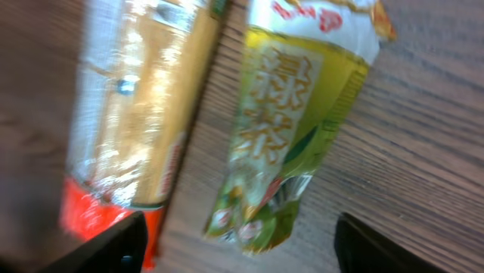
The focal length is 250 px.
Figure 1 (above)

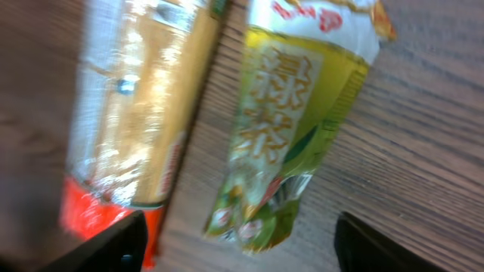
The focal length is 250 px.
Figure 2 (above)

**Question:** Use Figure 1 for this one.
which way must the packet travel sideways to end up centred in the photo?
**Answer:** right

